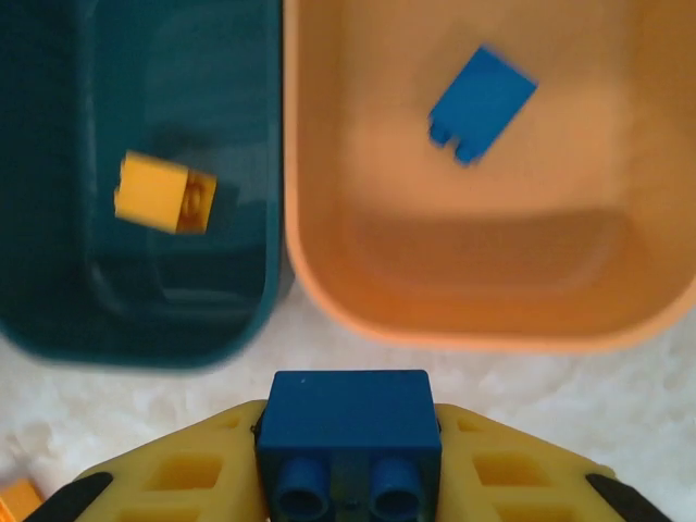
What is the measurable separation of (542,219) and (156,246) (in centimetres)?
22.3

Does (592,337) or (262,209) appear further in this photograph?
(262,209)

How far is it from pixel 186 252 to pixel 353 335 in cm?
11.3

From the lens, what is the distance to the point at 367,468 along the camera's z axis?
6.9 centimetres

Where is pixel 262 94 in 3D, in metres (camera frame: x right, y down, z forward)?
(-0.049, -0.098, 0.244)

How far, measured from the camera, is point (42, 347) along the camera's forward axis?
0.699 ft

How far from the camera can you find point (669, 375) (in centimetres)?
21.4

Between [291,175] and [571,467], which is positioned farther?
[291,175]

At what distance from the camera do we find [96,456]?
284mm

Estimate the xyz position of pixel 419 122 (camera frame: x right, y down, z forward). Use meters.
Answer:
(0.038, -0.076, 0.227)

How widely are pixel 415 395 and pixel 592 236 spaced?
0.587 feet

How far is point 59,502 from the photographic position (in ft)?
0.18

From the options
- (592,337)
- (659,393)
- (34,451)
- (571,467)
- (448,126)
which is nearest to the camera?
(571,467)

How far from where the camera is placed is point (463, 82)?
0.19m

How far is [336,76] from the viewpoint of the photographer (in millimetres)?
224

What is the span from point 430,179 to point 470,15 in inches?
3.40

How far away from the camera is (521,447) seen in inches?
2.75

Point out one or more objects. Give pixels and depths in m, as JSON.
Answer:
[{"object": "orange tub", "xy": [468, 294], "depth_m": 0.225}, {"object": "yellow brick", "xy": [164, 193], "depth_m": 0.225}, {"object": "blue brick", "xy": [351, 418], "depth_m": 0.073}]
